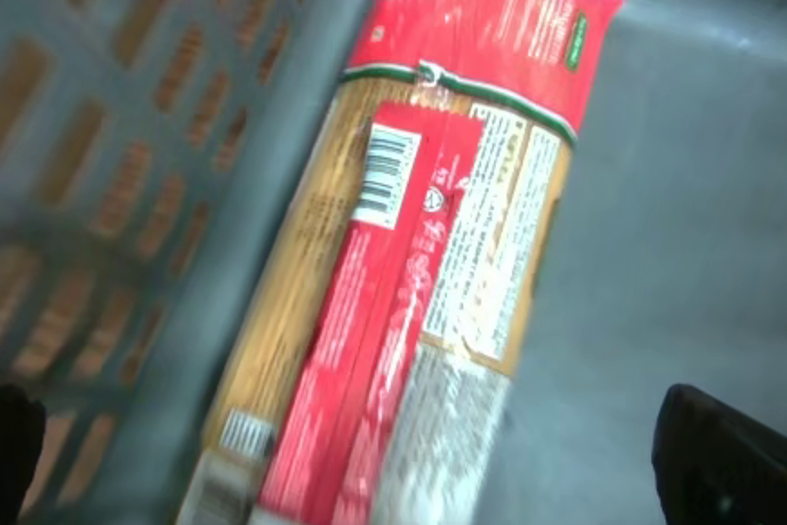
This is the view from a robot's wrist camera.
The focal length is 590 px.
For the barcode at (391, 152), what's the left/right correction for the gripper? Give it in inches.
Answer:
Right 0.7 in
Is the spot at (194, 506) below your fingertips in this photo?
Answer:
Yes
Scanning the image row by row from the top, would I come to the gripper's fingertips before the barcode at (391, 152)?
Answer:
No
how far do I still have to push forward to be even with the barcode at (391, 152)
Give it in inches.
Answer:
Around 3.9 in
